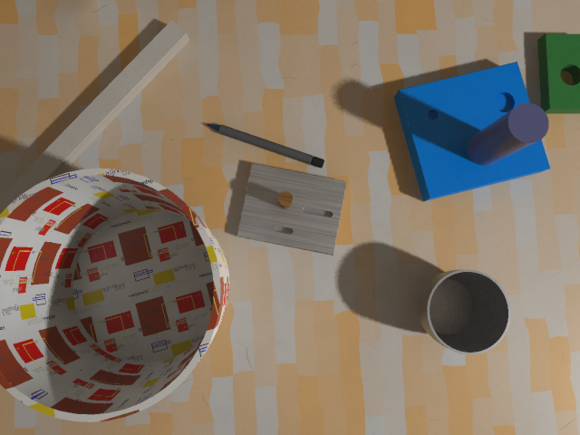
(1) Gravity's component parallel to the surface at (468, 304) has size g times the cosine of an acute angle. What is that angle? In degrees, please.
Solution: 89
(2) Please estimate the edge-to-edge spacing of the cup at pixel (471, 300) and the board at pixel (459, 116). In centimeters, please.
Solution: 5.5
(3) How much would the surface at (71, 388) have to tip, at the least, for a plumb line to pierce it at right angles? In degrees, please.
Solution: 87
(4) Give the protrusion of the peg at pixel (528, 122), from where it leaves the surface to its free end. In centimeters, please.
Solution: 6.6
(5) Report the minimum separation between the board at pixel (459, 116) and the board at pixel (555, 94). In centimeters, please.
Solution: 1.6
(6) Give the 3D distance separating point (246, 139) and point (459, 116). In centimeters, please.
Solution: 16.3
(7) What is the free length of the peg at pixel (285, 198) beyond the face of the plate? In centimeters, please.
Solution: 2.1
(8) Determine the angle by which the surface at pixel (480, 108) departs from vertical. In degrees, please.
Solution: 90
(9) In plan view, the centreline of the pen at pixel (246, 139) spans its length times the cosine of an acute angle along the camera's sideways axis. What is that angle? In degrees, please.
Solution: 19
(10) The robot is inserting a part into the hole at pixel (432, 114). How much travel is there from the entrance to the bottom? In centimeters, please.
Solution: 0.4
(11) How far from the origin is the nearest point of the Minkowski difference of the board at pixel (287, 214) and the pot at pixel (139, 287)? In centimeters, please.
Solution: 1.4
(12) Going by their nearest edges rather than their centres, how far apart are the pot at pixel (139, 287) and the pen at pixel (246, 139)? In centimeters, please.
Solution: 6.7
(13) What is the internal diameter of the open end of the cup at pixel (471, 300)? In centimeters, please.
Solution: 5.3
